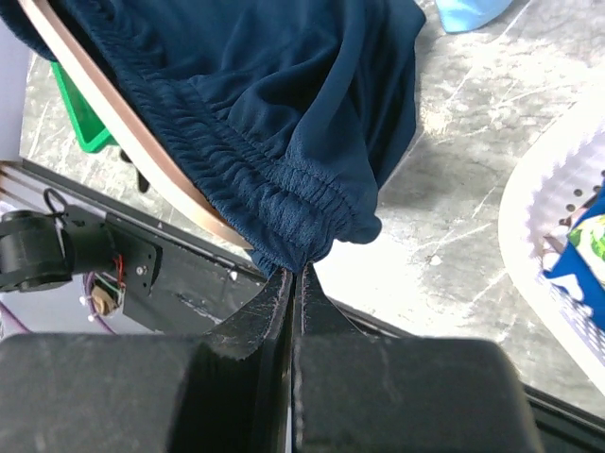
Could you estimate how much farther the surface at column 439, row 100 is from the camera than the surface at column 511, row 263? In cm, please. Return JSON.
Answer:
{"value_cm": 9.4}
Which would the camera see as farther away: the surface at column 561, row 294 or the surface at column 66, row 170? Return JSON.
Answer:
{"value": "surface at column 66, row 170"}
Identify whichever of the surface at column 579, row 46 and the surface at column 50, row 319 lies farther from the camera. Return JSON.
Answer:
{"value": "surface at column 50, row 319"}
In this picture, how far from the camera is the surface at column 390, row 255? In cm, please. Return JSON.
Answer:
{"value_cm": 34.8}
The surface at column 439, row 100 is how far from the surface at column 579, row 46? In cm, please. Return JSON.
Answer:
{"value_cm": 10.4}
